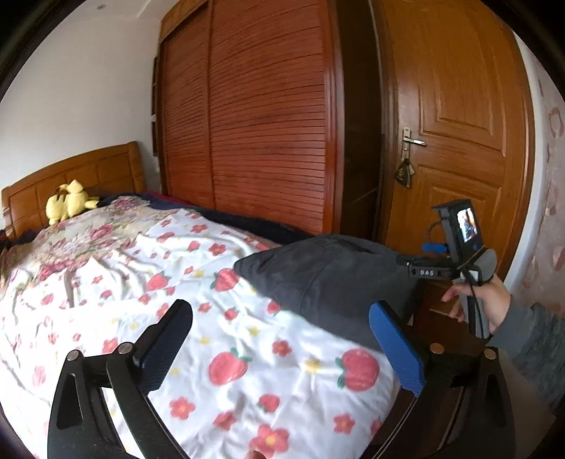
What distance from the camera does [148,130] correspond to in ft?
4.874

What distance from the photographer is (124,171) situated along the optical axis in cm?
138.0

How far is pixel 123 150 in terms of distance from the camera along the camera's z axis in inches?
52.82

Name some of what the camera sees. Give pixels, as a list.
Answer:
- dark garment [328, 279]
- strawberry-print bedspread [212, 318]
- door [456, 117]

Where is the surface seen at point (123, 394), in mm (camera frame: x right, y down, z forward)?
(-54, 54, 46)

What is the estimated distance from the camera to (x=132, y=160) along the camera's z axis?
1413 millimetres

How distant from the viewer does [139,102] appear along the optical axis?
1.333m

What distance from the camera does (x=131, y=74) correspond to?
1168 mm

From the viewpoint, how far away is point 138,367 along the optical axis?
0.063m

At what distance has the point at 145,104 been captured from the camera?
137.7 centimetres
